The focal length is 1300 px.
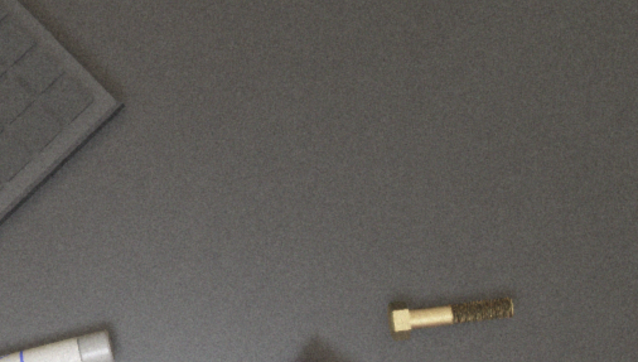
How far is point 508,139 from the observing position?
619mm

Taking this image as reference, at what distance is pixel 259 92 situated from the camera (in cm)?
61.5

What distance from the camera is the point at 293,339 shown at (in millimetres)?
600

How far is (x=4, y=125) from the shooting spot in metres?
0.59

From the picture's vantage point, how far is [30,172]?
58.9cm

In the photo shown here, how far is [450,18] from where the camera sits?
2.052ft

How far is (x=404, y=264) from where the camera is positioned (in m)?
0.61

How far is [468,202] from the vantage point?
0.61 metres

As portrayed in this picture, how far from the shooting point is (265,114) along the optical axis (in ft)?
2.01
